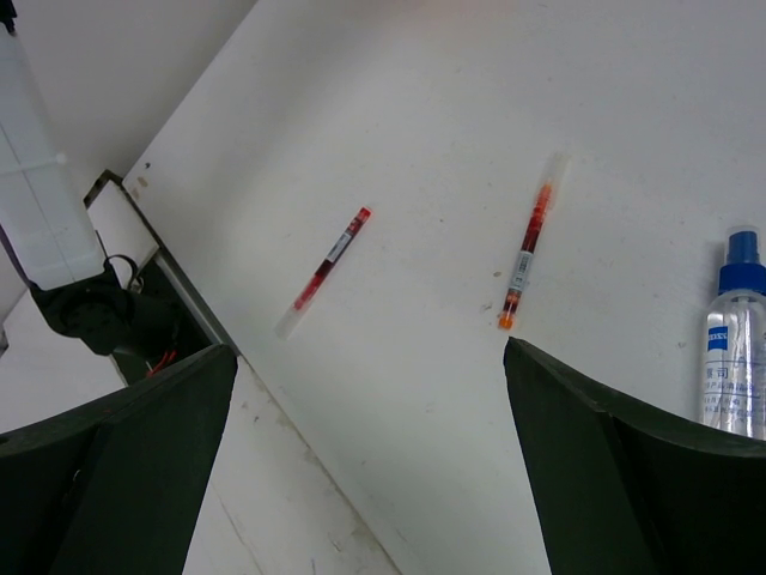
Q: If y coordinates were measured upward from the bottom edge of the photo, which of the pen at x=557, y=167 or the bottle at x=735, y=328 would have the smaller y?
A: the bottle
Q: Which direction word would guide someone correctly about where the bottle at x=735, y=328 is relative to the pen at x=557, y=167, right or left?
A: right
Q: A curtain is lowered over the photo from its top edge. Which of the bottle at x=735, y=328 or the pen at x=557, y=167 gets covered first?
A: the pen
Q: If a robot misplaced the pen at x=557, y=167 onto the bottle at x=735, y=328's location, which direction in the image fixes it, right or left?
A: left
